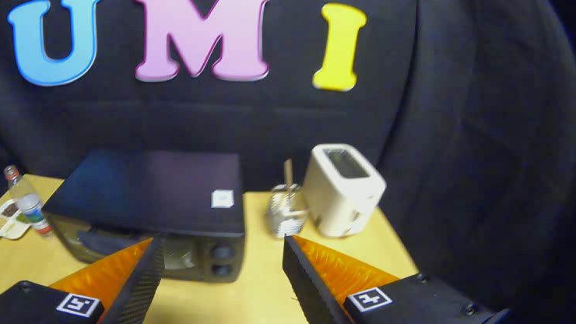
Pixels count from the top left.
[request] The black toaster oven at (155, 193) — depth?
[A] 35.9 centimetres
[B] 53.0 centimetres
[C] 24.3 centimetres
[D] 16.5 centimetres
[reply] A
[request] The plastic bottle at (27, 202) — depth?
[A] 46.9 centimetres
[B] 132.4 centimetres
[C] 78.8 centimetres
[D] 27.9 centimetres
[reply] D
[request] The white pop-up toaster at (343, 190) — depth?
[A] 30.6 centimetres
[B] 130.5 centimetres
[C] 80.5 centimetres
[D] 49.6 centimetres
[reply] D
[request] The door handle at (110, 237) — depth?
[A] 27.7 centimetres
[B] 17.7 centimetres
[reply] A
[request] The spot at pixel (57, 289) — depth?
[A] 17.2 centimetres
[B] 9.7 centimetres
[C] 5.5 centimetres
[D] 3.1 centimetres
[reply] C
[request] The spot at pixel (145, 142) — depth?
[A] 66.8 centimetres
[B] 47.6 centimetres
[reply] A
